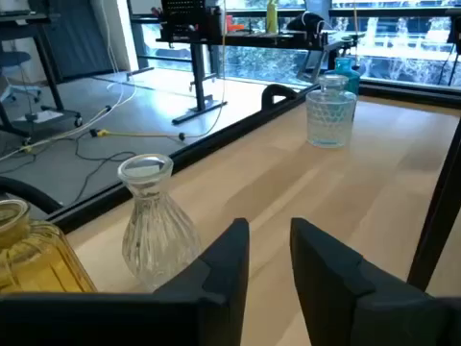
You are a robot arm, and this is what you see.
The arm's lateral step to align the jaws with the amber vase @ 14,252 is 136 millimeters to the left.
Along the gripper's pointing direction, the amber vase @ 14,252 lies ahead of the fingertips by 51 millimeters.
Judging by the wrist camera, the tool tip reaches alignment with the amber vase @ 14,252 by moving down.
